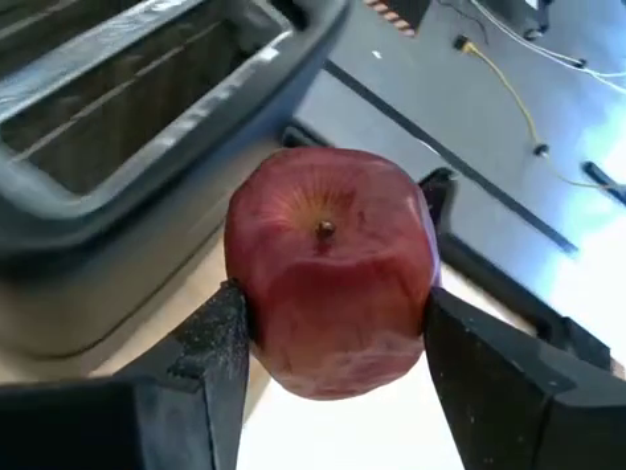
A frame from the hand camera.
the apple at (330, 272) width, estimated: 4.7 cm.
